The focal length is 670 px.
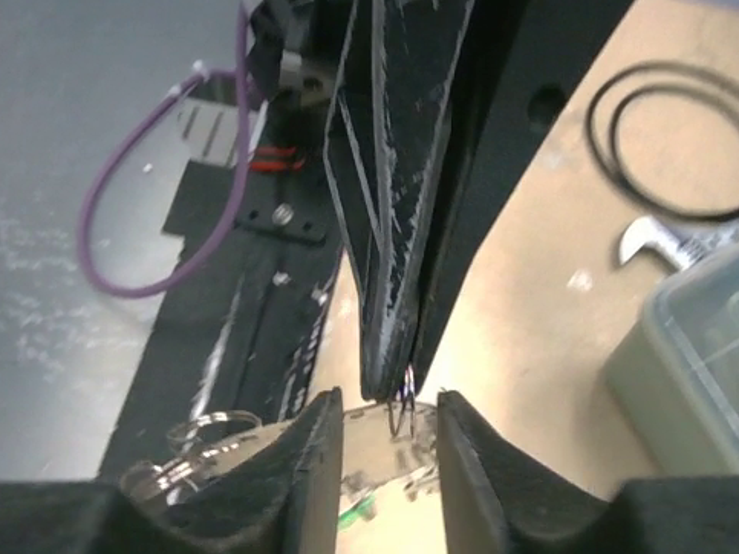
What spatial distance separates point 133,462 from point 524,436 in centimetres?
25.1

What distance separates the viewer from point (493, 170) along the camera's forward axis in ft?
0.480

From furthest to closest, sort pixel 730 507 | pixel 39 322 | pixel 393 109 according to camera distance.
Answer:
1. pixel 39 322
2. pixel 393 109
3. pixel 730 507

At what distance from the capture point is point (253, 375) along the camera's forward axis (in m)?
0.449

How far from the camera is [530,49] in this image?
13.1 cm

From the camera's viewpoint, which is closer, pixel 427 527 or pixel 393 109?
pixel 393 109

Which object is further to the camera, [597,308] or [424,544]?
[597,308]

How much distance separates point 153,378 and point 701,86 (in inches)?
20.82

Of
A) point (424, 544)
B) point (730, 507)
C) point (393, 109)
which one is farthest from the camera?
point (424, 544)

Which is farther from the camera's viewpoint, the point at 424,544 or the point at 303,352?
the point at 303,352

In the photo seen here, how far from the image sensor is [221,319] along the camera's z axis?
0.462m

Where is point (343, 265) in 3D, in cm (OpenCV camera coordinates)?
(-1.9, -0.9, 49.1)

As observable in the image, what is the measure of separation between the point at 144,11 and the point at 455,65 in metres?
0.520

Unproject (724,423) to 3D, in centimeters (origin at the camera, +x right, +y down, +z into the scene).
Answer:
(18.6, 7.7, 34.0)

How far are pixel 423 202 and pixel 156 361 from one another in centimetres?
34.1

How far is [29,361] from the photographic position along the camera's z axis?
44.0 cm

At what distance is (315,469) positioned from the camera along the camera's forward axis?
95 mm

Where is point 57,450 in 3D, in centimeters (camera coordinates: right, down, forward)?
(-19.2, 10.7, 41.9)

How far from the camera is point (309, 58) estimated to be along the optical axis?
0.617 ft

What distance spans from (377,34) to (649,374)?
32.9 cm

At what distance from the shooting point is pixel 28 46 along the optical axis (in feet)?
1.800

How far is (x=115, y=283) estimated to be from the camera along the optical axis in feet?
1.531

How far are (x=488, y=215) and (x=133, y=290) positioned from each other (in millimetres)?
364
